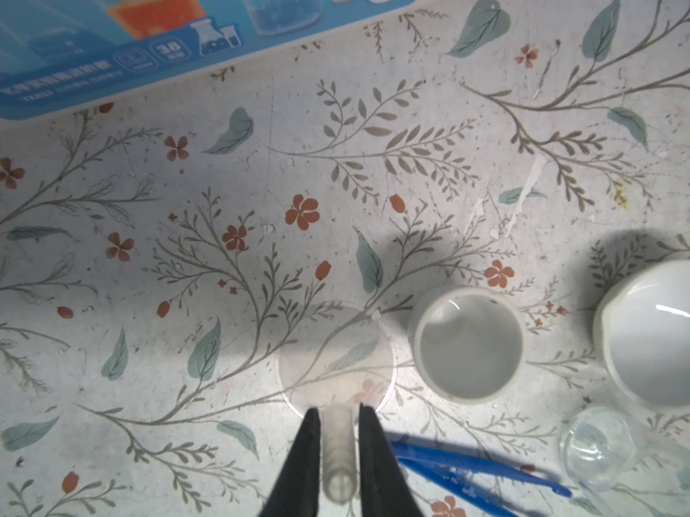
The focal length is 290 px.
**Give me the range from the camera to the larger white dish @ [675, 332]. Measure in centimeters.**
I'd say 14.3 cm.

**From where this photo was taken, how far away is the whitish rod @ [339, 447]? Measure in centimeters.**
About 7.8 cm from the camera.

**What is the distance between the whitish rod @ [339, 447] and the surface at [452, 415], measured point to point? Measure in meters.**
About 0.102 m apart.

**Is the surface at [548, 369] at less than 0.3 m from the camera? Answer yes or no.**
Yes

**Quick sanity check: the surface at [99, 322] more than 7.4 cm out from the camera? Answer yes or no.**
Yes

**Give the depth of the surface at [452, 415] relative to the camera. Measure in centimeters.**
Somewhere near 15.5 cm.

